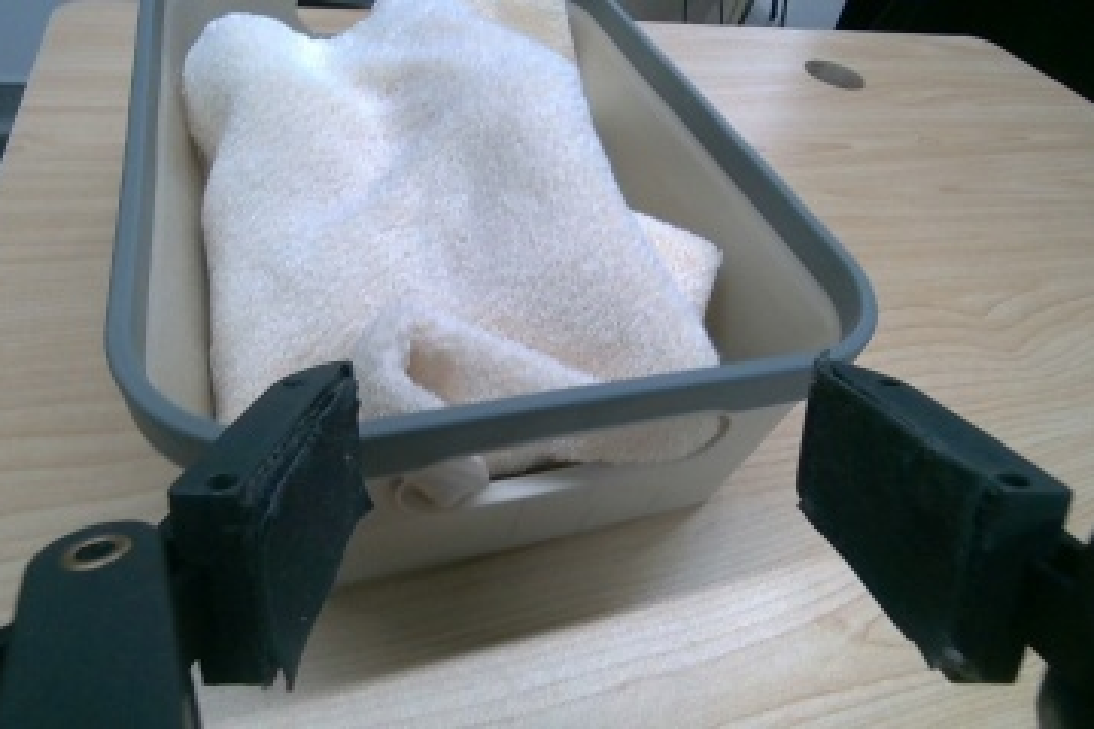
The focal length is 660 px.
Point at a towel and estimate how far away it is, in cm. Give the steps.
Position in the image: (448, 229)
Endpoints: (203, 226), (614, 186)
Apparent span = √((614 - 203)² + (226 - 186)²) = 413 px
Real span ≈ 13.0 cm
Depth = focal length × real span / apparent span = 660 × 13.0 / 413 = 20.8 cm
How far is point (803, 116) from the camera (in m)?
0.461
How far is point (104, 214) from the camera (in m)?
0.290
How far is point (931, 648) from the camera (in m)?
0.075
